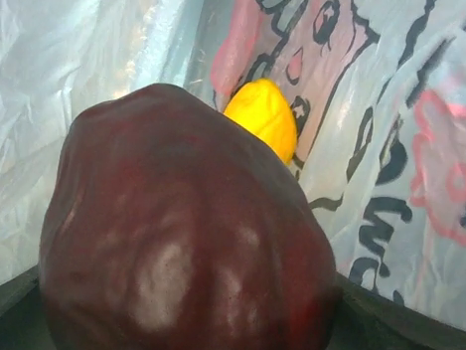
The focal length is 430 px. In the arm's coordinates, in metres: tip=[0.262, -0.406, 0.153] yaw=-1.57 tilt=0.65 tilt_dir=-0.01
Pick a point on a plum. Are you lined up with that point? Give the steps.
Plum: at (185, 247)
Where the gripper would land if it went straight down: (184, 262)
Gap right in the image ≈ 0.000 m
Gap up in the image ≈ 0.025 m
Image right, in the arm's axes = (cos(yaw), sin(yaw)) = (cos(-1.57), sin(-1.57)) = (0.001, -1.000)
Image up, in the arm's axes = (-sin(yaw), cos(yaw)) = (1.000, 0.001)
Move = gap right × image right + gap up × image up = 0.000 × (0.001, -1.000) + 0.025 × (1.000, 0.001) = (0.025, 0.000) m
New position = tip + move = (0.262, -0.406) + (0.025, 0.000) = (0.287, -0.406) m
Length of the move = √(0.025² + 0.000²) = 0.025 m
Lined up (within 0.02 m)? 0.025 ≥ 0.02, so no
